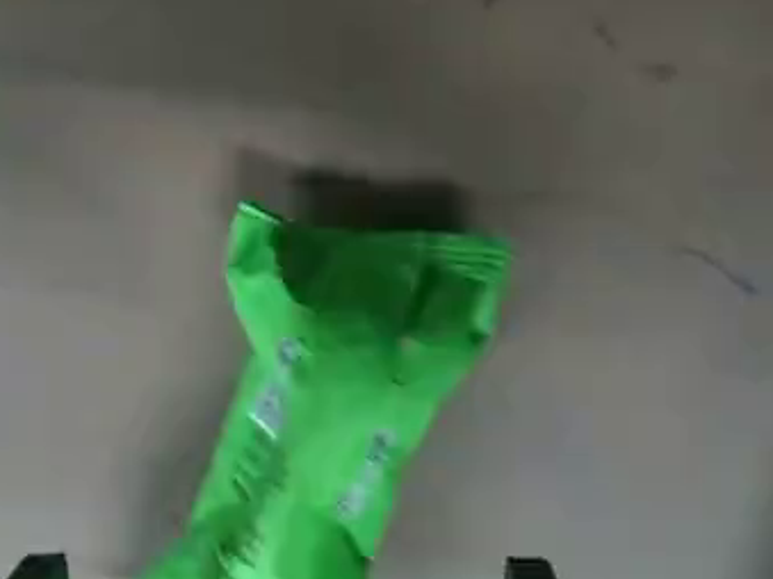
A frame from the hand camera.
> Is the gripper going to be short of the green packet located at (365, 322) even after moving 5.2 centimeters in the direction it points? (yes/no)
no
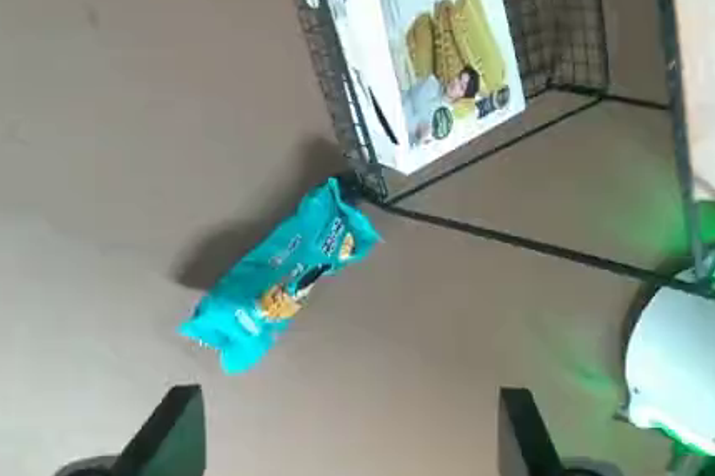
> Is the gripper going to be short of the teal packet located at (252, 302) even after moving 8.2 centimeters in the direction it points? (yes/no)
yes
